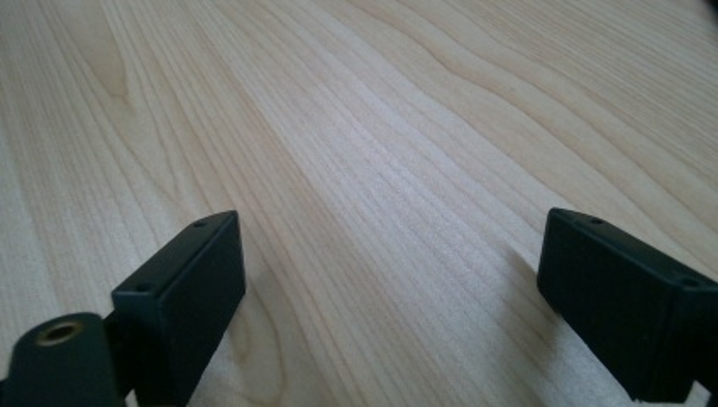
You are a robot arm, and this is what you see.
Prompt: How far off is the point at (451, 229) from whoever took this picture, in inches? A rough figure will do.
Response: 4

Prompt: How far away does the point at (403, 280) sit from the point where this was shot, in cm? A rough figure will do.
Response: 10

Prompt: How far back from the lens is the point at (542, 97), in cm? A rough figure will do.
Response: 13

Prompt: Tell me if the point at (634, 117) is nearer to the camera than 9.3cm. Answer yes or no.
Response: no

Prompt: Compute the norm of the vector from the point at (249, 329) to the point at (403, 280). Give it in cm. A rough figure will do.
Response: 4

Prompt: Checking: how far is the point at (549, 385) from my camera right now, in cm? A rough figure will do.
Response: 9

